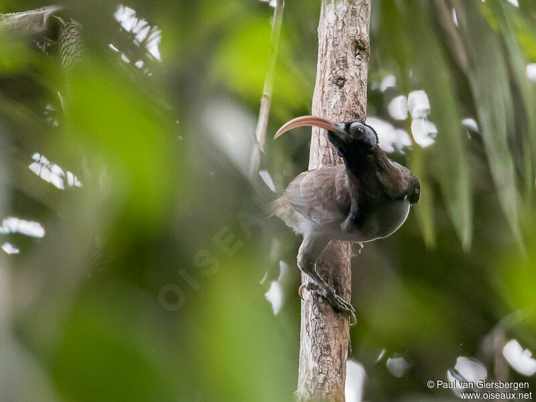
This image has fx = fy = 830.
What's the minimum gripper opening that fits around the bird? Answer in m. Just about 0.116 metres.
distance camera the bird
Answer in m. Somewhere near 0.830 metres.
